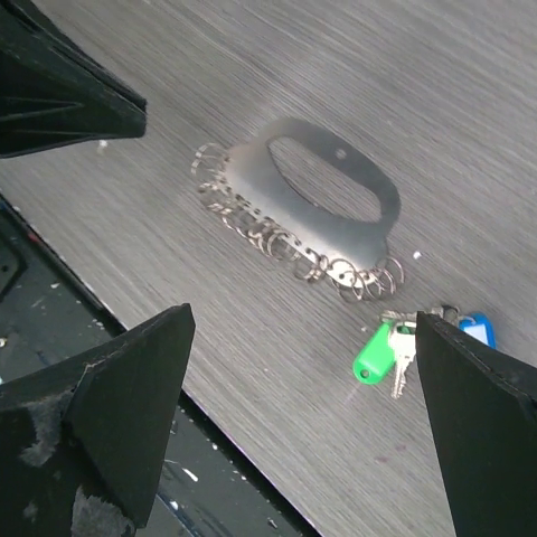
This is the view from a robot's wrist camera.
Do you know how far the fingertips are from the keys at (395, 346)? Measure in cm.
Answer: 15.7
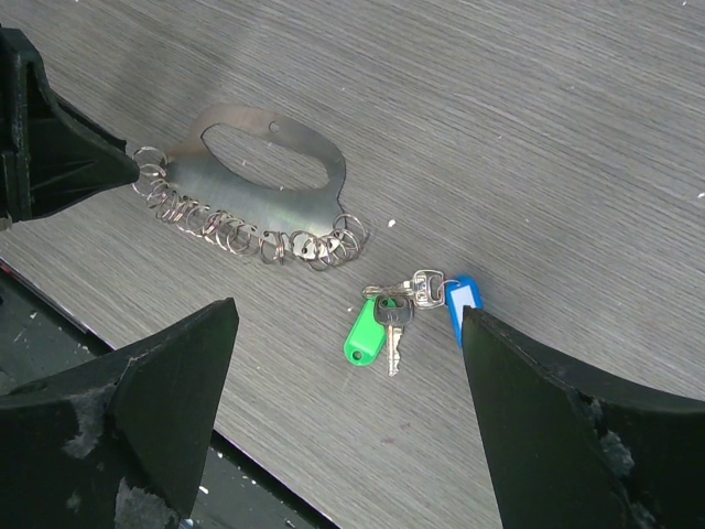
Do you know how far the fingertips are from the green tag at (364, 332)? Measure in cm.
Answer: 12.8
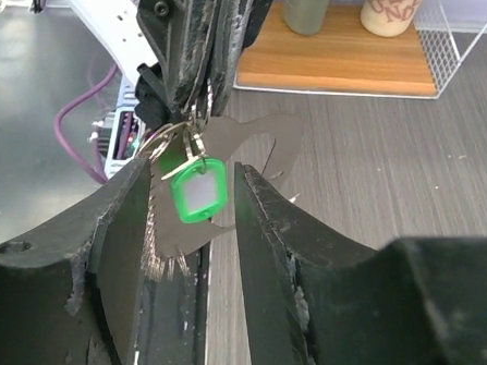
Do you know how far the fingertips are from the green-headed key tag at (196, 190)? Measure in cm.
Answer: 2.5
